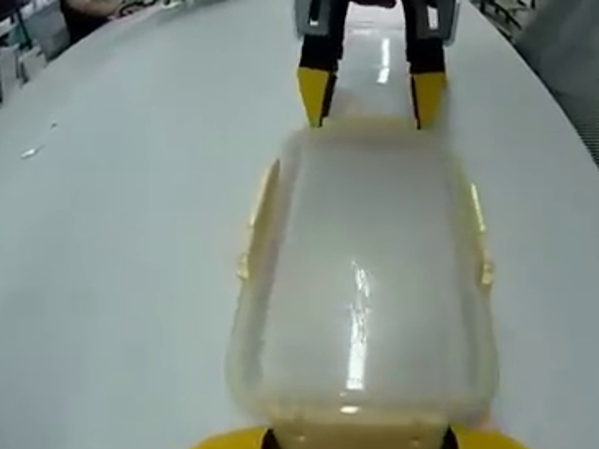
> What's the camera's distance to the spot at pixel (471, 126)?
Depth: 23.0 cm.
> At what distance from the camera does the spot at pixel (379, 161) appear?
21.0 cm, roughly.
> The spot at pixel (161, 185) and the spot at pixel (402, 204): which of them is farther from the lens?
The spot at pixel (161, 185) is the more distant one.
